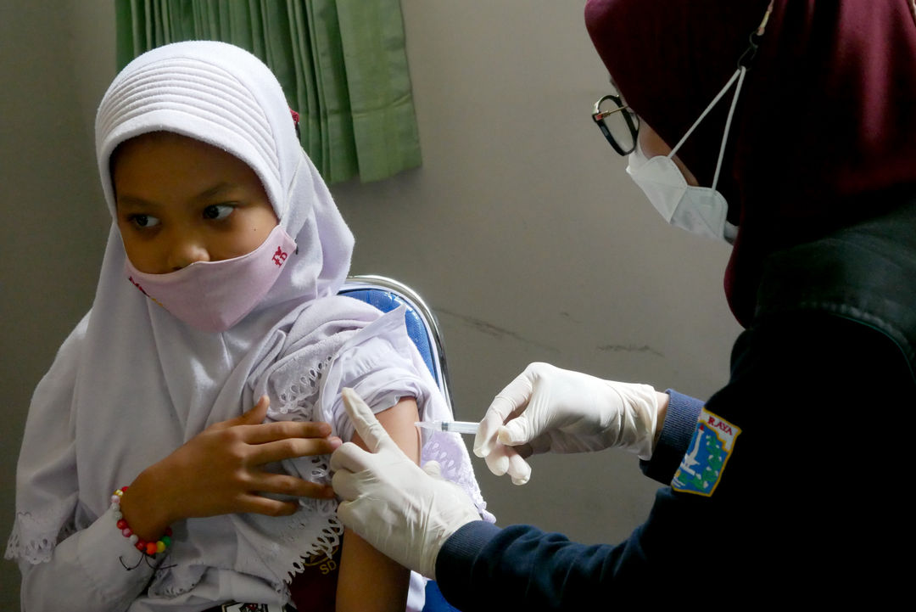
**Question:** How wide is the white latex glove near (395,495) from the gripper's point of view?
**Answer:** 8.8 centimeters

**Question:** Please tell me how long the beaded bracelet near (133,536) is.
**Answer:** 6.2 centimeters

